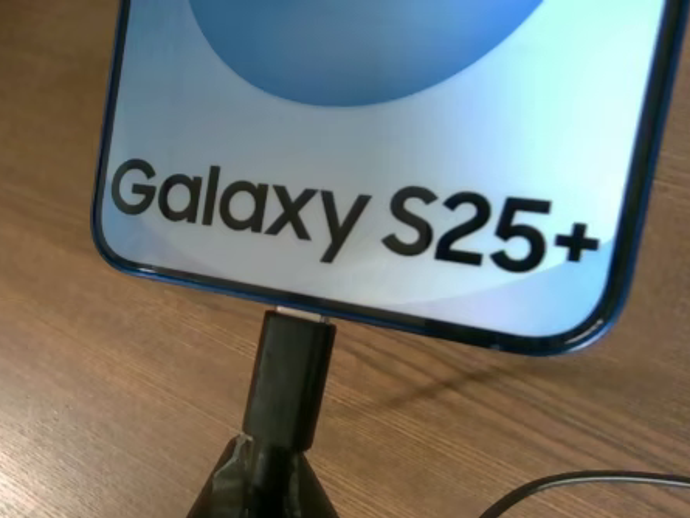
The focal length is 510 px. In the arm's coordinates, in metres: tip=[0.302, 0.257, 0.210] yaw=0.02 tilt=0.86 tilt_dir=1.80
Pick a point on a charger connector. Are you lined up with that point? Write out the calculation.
Charger connector: at (292, 372)
Where the gripper would land if lowered straight down: (361, 486)
Gap right in the image ≈ 0.008 m, ignoring height (the point only appears left of the landing spot because of the viewpoint)
Gap up in the image ≈ 0.013 m
Image right, in the arm's axes = (cos(yaw), sin(yaw)) = (cos(0.02), sin(0.02)) = (1.000, 0.020)
Image up, in the arm's axes = (-sin(yaw), cos(yaw)) = (-0.020, 1.000)
Move = gap right · image right + gap up · image up = 0.008 · (1.000, 0.020) + 0.013 · (-0.020, 1.000) = (0.008, 0.013) m
New position = tip + move = (0.302, 0.257) + (0.008, 0.013) = (0.310, 0.270) m
Distance to move = √(0.008² + 0.013²) = 0.015 m
Lined up (within 0.02 m)? 0.015 < 0.02, so yes
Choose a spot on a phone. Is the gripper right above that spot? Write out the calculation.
Phone: at (369, 140)
Where the gripper would land if lowered straight down: (361, 486)
Gap right in the image ≈ 0.024 m
Gap up in the image ≈ 0.038 m
Image right, in the arm's axes = (cos(yaw), sin(yaw)) = (cos(0.02), sin(0.02)) = (1.000, 0.020)
Image up, in the arm's axes = (-sin(yaw), cos(yaw)) = (-0.020, 1.000)
Move = gap right · image right + gap up · image up = 0.024 · (1.000, 0.020) + 0.038 · (-0.020, 1.000) = (0.023, 0.038) m
New position = tip + move = (0.302, 0.257) + (0.023, 0.038) = (0.325, 0.295) m
Distance to move = √(0.023² + 0.038²) = 0.044 m
Lined up (within 0.02 m)? 0.044 ≥ 0.02, so no
